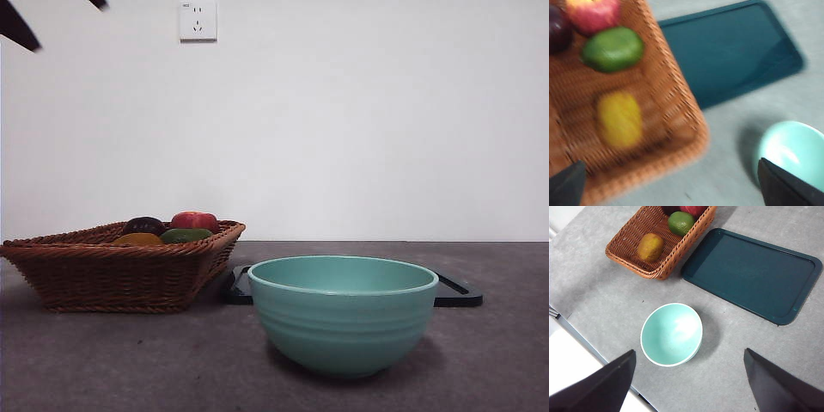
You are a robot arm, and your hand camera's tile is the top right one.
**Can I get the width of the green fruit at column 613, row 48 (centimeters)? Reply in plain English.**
Around 5.5 cm across.

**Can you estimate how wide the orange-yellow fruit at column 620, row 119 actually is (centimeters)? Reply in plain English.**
5.3 cm or so.

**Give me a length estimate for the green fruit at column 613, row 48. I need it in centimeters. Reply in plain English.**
I'd say 8.1 cm.

